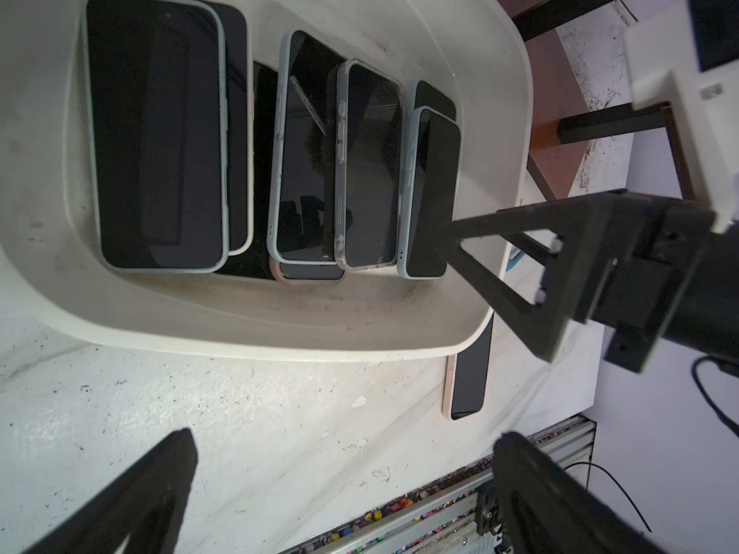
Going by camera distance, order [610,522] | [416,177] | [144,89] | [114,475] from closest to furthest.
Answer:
[610,522] < [144,89] < [114,475] < [416,177]

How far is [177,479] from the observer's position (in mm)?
82

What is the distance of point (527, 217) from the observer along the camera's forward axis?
0.505 ft

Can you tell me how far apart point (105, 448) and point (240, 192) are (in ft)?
0.62

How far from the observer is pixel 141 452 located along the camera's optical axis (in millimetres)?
217

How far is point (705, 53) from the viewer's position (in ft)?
0.46

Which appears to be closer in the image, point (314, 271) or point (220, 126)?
point (220, 126)

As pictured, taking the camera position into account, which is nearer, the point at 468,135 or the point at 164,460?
the point at 164,460

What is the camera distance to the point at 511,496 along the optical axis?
0.310 feet

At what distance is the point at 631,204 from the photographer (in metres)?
0.13

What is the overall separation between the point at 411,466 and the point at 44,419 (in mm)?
353

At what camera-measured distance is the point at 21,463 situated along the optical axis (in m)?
0.18

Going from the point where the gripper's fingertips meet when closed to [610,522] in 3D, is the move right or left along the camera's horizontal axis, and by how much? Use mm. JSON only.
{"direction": "right", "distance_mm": 56}

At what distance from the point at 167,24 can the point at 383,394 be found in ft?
1.12

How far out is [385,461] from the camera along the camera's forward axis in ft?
1.18

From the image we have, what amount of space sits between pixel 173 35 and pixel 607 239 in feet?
0.82

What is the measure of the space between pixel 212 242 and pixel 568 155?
51.9cm

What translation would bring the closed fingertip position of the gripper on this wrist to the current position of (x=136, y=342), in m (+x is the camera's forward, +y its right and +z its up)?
(0.047, -0.105, 0.020)

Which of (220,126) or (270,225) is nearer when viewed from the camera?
(220,126)

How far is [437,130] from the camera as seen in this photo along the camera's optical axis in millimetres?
310

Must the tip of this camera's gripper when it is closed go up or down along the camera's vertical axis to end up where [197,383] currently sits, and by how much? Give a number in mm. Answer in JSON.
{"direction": "down", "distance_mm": 28}

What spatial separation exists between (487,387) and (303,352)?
35.5 cm

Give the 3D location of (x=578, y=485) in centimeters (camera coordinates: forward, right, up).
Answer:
(7.7, 4.8, -4.5)

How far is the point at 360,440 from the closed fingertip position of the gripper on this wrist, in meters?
0.27

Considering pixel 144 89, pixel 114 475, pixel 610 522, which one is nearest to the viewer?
pixel 610 522

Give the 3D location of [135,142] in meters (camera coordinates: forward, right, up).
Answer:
(0.177, -0.142, 0.076)

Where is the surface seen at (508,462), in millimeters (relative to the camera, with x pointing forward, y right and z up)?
(95, 40, -51)
